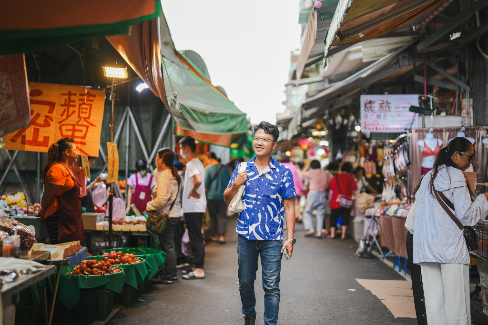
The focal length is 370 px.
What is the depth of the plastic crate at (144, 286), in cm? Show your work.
Opposite edges: (137, 292), (150, 281)
Real size ≈ 25.1 cm
Size in the image = √((150 - 137)² + (292 - 281)²) = 17 px
Depth = focal length × real size / size in the image = 370 × 25.1 / 17 = 546.3 cm
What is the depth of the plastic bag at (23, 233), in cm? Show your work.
Opposite edges: (14, 217), (26, 249)
Real size ≈ 34.4 cm
Size in the image = √((26 - 14)² + (249 - 217)²) = 34 px
Depth = focal length × real size / size in the image = 370 × 34.4 / 34 = 374.4 cm
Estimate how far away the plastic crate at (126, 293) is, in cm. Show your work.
Opposite edges: (126, 283), (119, 304)
Real size ≈ 28.8 cm
Size in the image = √((126 - 119)² + (304 - 283)²) = 22 px
Depth = focal length × real size / size in the image = 370 × 28.8 / 22 = 484.4 cm
